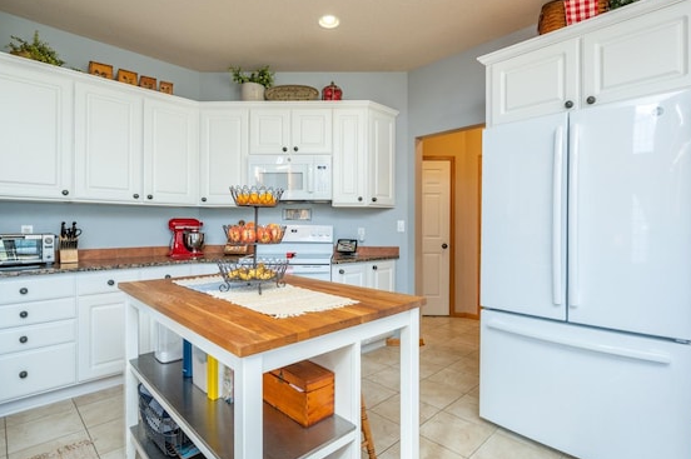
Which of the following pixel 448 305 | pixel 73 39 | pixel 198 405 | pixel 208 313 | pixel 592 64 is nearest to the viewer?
pixel 208 313

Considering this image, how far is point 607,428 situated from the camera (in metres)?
1.73

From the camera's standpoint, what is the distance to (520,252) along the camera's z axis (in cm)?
200

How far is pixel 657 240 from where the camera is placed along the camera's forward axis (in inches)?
63.2

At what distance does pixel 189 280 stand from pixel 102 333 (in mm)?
1252

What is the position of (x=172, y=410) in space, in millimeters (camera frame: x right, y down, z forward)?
(-657, 687, 1343)

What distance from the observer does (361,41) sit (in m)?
3.05

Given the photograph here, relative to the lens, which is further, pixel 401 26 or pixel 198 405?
pixel 401 26

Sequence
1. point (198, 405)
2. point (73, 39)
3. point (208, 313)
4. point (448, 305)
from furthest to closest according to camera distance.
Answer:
point (448, 305) > point (73, 39) > point (198, 405) > point (208, 313)

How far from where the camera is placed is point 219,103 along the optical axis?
332 cm

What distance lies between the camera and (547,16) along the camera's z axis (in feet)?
6.93

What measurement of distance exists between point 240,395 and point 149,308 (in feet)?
2.48

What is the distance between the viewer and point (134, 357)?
1733 mm

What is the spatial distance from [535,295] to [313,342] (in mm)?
1416

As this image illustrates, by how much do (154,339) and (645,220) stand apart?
3122mm

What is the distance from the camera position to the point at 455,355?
335 centimetres

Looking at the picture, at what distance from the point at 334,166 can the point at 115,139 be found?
71.3 inches

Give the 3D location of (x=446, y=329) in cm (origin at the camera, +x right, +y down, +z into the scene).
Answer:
(117, 117, 422)

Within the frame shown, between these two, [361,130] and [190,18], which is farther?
[361,130]

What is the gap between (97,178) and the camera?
2.73 m

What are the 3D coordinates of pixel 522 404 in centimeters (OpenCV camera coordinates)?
(98, 98, 202)

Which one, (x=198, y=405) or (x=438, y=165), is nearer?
(x=198, y=405)

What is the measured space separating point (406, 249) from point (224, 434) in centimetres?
273
